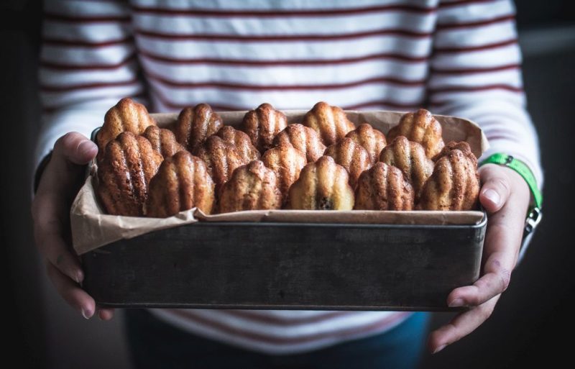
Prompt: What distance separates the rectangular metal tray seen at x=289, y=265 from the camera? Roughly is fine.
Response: That's 67 centimetres.

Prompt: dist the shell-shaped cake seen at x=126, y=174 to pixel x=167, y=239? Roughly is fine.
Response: roughly 6 centimetres

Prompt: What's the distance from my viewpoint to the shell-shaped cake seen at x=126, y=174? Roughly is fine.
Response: It's 69 centimetres away.

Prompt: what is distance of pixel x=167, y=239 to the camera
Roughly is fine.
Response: Roughly 66 centimetres from the viewpoint.

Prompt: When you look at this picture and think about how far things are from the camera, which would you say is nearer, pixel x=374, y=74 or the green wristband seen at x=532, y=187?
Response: The green wristband seen at x=532, y=187 is the nearer one.

